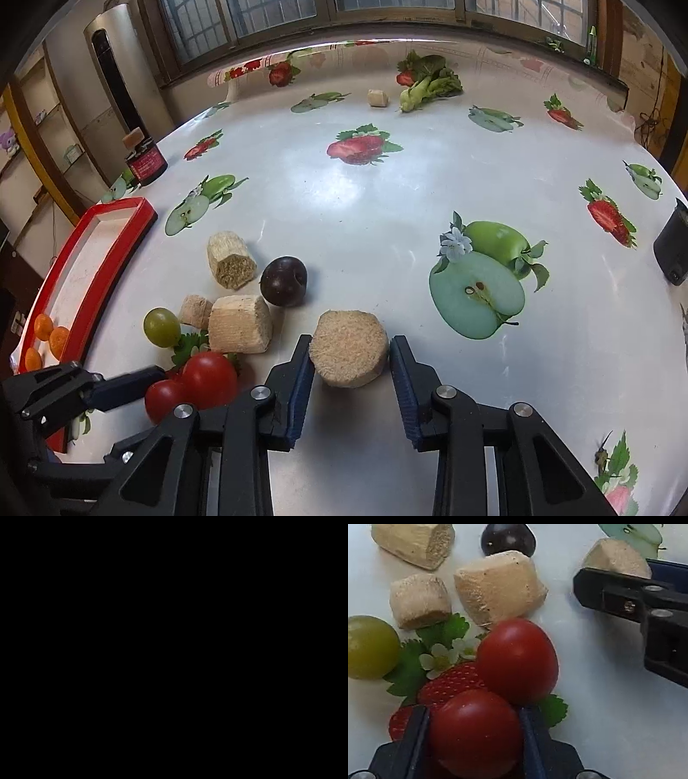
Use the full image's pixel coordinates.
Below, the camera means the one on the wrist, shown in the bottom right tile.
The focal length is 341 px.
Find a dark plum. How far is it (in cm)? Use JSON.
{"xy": [508, 535], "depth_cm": 16.5}
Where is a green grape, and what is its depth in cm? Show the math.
Pixel: (365, 646)
Edge pixels: (348, 677), (383, 619)
Apparent size = sqrt((383 - 348)^2 + (677 - 619)^2) = 68 px
Physical size: about 2.6 cm
Distance = focal length * physical size / apparent size = 341 * 2.6 / 68 = 13.0 cm
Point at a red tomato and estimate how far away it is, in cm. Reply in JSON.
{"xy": [475, 735], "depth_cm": 10.4}
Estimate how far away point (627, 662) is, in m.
0.163
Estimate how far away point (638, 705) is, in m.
0.151
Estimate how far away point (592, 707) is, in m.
0.146
